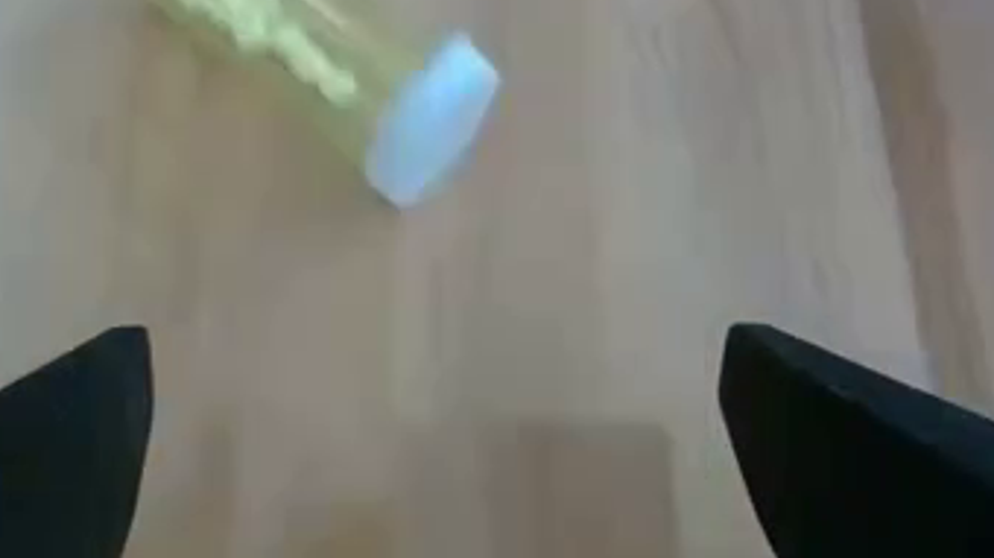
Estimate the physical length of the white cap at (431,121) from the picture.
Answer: about 2.8 cm
